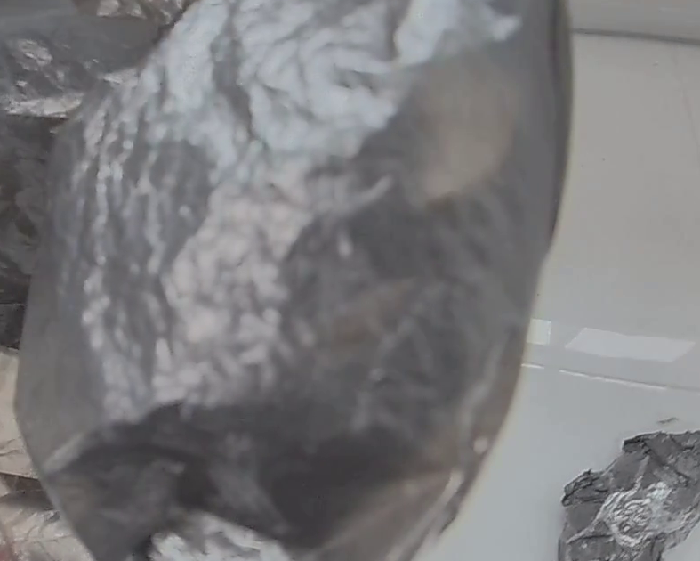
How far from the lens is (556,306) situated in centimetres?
43.1

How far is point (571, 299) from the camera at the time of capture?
1.419 feet

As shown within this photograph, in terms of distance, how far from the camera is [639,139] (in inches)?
19.25

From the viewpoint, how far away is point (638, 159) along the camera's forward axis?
0.479 meters

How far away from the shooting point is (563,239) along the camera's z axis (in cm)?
45.7

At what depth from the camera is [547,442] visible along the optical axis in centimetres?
38.5

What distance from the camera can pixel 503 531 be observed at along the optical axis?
36.0cm

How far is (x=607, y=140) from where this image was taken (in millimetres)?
495
